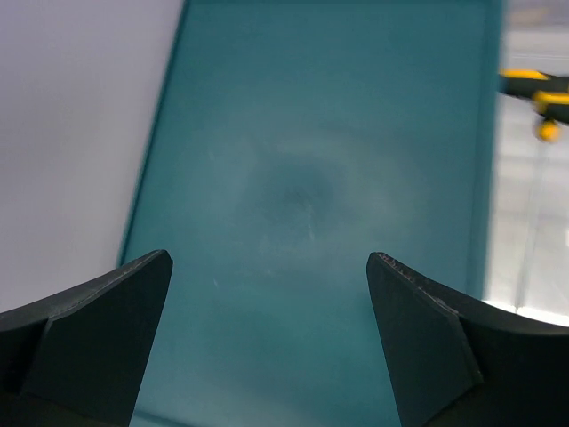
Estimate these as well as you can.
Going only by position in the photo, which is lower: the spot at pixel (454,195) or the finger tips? the finger tips
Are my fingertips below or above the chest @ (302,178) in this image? below
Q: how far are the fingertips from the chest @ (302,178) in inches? about 3.6 in
